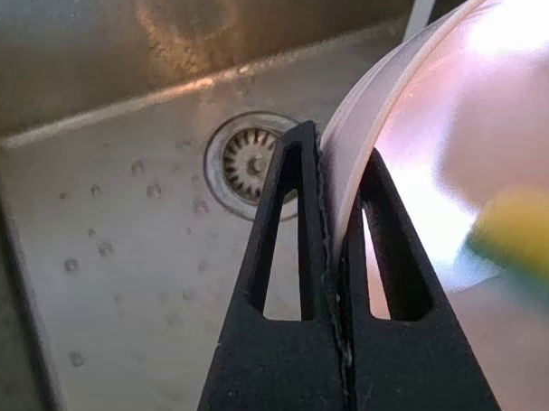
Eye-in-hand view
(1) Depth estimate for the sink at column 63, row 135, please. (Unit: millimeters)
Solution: Looks like 549mm.
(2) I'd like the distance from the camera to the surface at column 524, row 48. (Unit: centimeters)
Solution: The surface at column 524, row 48 sits about 16.7cm away.
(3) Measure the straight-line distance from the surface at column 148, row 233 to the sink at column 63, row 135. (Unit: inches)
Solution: About 5.0in.
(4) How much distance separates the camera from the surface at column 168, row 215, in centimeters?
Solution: Looks like 53.4cm.
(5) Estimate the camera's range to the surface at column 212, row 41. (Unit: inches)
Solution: Around 21.1in.
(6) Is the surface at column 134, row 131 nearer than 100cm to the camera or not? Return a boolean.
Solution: True
